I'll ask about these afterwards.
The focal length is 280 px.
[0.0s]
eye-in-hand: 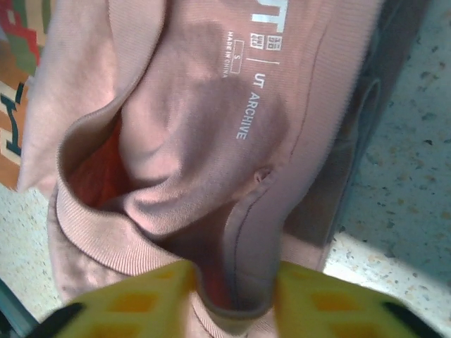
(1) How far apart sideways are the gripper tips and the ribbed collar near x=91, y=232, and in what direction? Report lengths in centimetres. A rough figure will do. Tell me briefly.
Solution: Roughly 5 centimetres to the left.
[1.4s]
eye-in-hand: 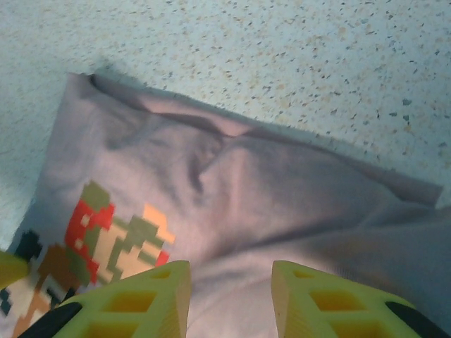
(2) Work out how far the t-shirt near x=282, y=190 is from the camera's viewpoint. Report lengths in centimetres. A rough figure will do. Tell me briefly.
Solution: It's about 15 centimetres away.
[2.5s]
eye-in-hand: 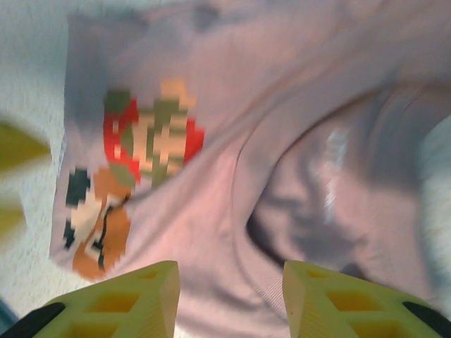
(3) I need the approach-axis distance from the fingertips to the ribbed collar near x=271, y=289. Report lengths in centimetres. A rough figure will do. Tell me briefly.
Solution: 6 centimetres ahead.
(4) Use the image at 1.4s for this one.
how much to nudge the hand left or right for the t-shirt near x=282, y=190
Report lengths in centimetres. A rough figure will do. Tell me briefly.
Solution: Estimate: 3 centimetres to the right.
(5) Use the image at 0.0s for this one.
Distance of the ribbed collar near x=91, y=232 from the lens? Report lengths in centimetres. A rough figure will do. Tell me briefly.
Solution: Somewhere near 10 centimetres.
